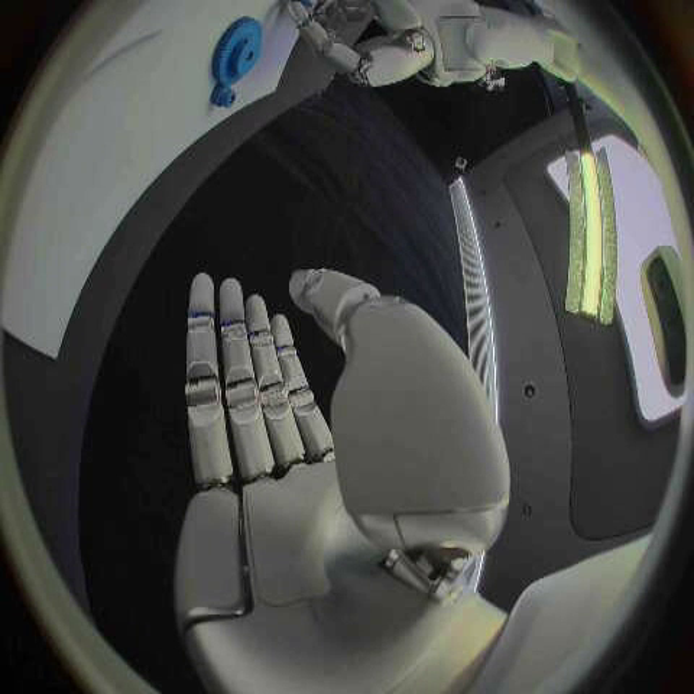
- camera range to the spot at pixel x=499, y=279 (centimetres): 165
- depth of the spot at pixel x=487, y=224 (centimetres): 186
- estimated depth of the spot at pixel x=506, y=339 (centimetres): 150
- farther from camera (the spot at pixel x=472, y=201 vs the spot at pixel x=499, y=292): spot at pixel x=472, y=201
